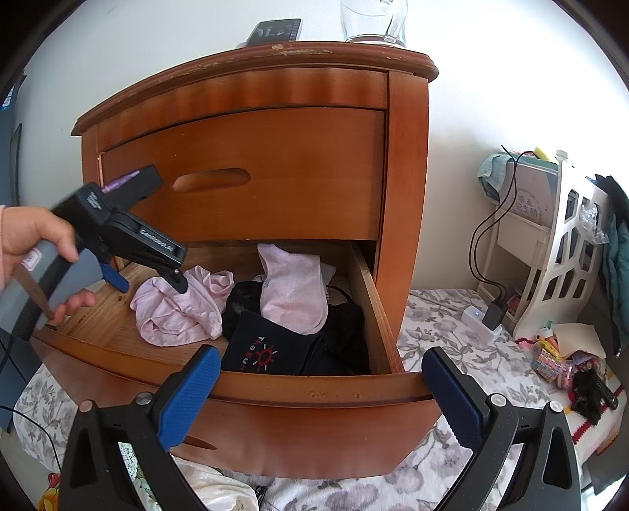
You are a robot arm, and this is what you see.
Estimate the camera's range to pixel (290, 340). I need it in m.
0.233 m.
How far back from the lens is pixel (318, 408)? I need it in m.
0.095 m.
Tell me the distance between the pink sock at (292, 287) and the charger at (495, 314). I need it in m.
0.478 m.
